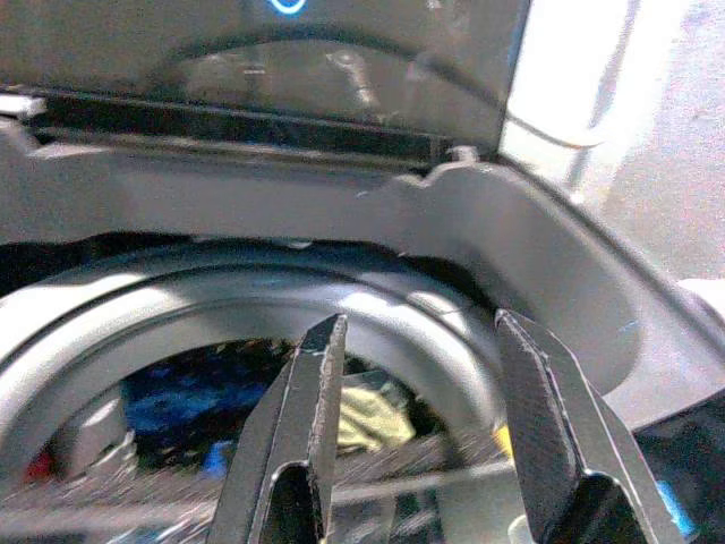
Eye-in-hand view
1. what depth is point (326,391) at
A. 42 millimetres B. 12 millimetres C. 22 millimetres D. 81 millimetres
D.
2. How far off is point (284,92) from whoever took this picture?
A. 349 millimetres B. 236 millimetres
A.
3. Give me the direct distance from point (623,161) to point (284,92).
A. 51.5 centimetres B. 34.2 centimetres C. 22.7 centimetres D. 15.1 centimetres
A.
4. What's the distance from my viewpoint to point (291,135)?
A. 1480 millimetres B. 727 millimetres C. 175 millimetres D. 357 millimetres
D.
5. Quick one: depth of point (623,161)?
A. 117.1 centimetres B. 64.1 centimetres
B.
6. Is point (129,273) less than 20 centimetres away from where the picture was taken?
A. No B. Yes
A.
